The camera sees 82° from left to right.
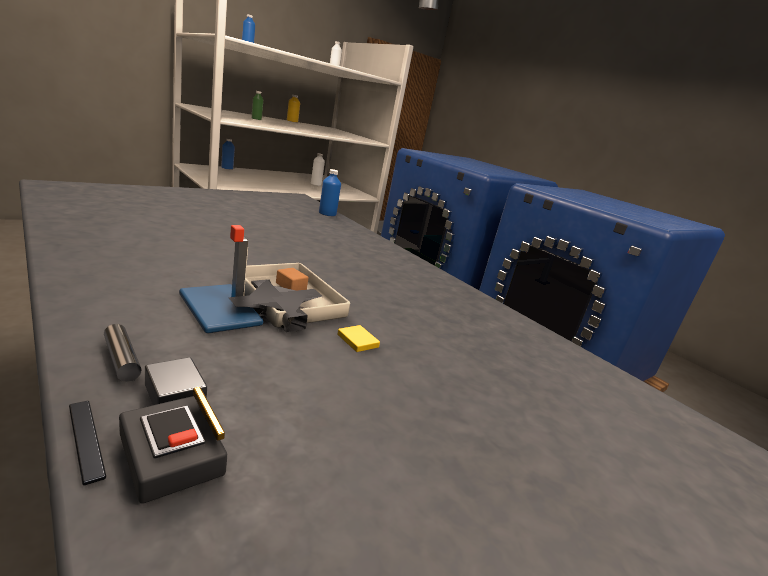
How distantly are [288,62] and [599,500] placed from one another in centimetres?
380.0

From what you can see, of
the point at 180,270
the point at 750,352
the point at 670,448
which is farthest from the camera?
the point at 750,352

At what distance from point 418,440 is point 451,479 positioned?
0.097 meters

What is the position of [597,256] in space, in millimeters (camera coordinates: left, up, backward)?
(-999, 147, -2065)

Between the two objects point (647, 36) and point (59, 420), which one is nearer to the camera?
point (59, 420)

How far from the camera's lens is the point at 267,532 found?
587mm

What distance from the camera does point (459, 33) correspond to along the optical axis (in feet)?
15.597

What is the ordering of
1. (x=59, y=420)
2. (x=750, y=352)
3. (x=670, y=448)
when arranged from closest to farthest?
(x=59, y=420) → (x=670, y=448) → (x=750, y=352)

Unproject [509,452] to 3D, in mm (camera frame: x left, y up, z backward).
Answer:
(-236, -310, -830)

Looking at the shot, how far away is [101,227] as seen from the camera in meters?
1.467

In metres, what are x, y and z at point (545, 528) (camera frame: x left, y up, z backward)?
(-0.250, -0.373, -0.683)

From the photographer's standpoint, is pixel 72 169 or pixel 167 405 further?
pixel 72 169

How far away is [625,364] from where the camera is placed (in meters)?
2.155

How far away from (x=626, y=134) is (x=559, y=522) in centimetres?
366.6

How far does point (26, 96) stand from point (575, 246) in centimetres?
370.3

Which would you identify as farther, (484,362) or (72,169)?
(72,169)

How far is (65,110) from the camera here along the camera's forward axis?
10.544 ft

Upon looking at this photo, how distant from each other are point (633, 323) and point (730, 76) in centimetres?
225.8

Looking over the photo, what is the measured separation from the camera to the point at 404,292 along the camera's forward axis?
1464 mm

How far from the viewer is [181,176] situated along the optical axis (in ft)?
12.696

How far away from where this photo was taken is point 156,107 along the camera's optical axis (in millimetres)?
3545

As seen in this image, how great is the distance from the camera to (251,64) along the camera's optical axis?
3.836 metres

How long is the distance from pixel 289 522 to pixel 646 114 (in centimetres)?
391.9
